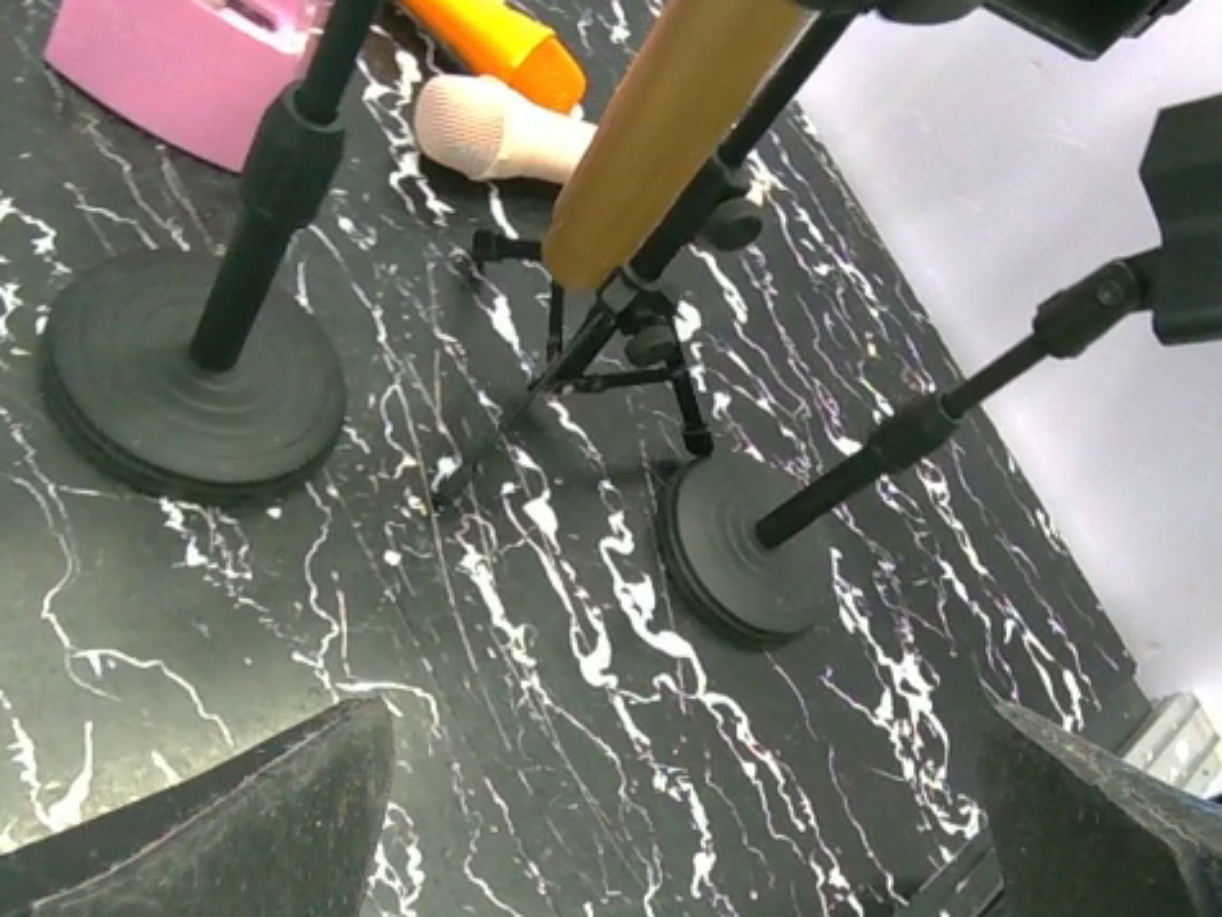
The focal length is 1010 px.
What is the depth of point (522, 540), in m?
0.459
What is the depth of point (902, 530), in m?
0.638
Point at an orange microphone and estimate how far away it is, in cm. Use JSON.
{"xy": [501, 44], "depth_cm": 53.3}
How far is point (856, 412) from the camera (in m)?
0.660
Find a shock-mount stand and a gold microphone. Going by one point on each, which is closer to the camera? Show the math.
Shock-mount stand: pixel (193, 384), depth ≈ 37.4 cm
Gold microphone: pixel (720, 37), depth ≈ 26.3 cm
Compare the depths: 26.3 < 37.4
Answer: gold microphone
